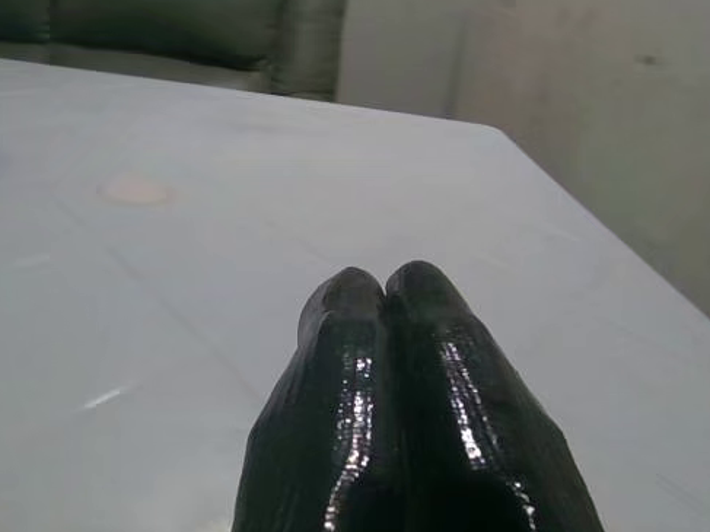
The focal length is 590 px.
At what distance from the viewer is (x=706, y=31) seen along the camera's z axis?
2.613 ft

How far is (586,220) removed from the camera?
0.510 meters

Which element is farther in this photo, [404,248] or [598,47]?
[598,47]

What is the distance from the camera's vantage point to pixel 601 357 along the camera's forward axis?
12.07 inches

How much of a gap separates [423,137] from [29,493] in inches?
24.01

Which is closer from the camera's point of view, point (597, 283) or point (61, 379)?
point (61, 379)

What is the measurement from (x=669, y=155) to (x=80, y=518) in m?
0.852

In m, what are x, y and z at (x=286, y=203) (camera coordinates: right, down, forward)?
(-0.050, -0.045, 0.424)

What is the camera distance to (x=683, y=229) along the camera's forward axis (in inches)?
31.59

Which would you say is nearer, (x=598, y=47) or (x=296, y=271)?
(x=296, y=271)

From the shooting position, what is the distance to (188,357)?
0.246 m

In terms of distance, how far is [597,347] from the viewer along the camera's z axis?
31.5cm

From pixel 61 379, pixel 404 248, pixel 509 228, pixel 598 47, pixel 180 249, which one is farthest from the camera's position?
pixel 598 47

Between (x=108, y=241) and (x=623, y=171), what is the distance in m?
0.776

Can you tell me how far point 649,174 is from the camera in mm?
838

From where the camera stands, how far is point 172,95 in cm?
71.0

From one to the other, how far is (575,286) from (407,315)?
1.082ft

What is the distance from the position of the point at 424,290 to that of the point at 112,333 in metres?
0.203

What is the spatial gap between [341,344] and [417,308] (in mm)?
15

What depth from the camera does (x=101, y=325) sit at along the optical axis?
0.254 meters

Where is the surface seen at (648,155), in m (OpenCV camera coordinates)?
(0.410, -0.155, 0.842)

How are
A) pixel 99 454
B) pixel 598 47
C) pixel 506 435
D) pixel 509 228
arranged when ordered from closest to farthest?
pixel 506 435, pixel 99 454, pixel 509 228, pixel 598 47

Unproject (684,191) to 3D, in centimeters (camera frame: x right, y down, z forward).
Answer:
(43.7, -9.9, 80.2)
